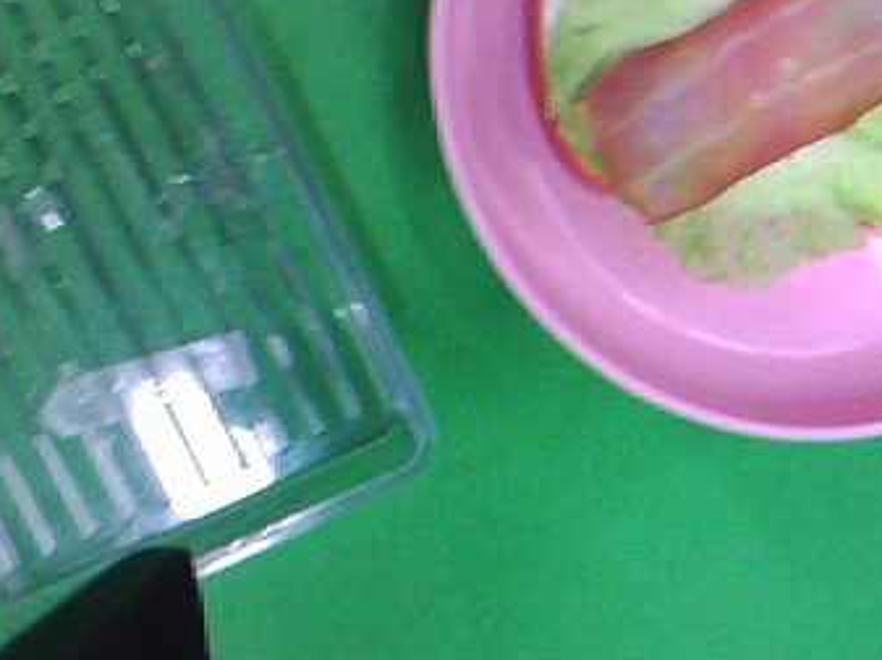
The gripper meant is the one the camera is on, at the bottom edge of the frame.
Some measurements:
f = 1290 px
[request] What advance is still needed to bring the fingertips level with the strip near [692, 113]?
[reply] 9.5 inches.
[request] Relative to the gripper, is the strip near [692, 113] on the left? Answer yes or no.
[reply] no
